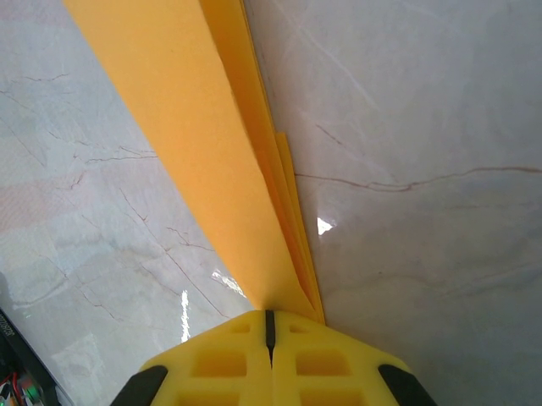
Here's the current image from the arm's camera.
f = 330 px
Say the depth of the surface at (493,312). 2.3 inches
Report the depth value at the surface at (257,35). 2.8 inches
The surface at (201,264) closer than the surface at (348,368)? no
